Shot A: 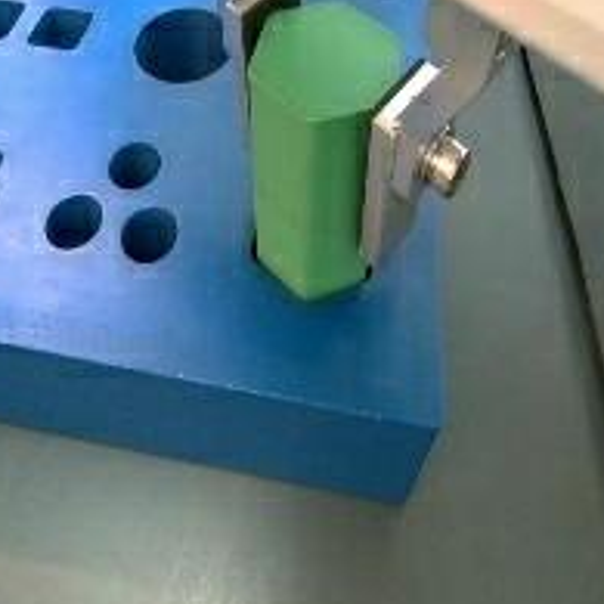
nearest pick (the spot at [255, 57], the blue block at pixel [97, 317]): the spot at [255, 57]
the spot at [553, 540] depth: 178 millimeters
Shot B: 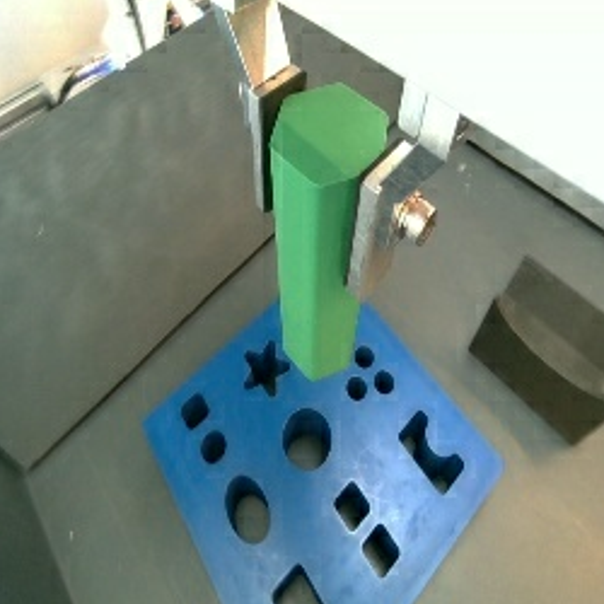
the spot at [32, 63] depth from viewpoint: 694 millimeters
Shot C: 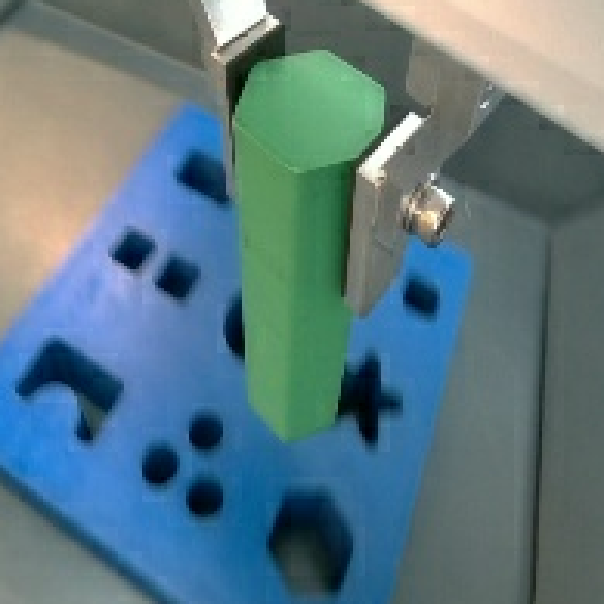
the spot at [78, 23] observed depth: 484 millimeters
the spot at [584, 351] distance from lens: 344 millimeters
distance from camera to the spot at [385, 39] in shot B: 82 millimeters
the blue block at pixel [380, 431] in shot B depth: 338 millimeters
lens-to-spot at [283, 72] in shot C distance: 125 millimeters
